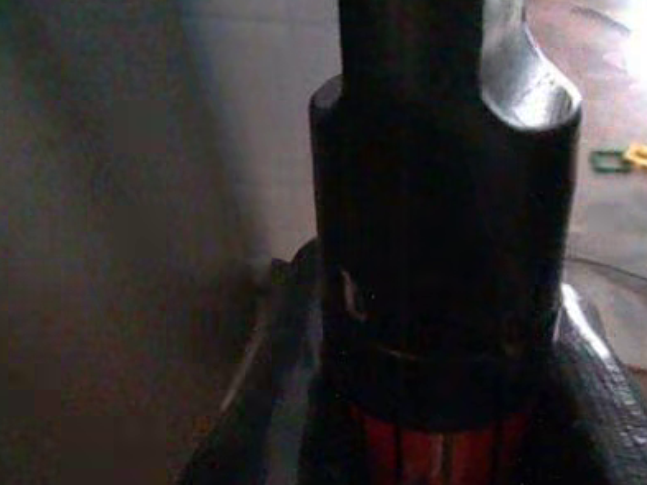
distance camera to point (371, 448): 7.1 centimetres
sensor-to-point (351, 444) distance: 6.9 centimetres
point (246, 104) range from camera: 86.3 centimetres
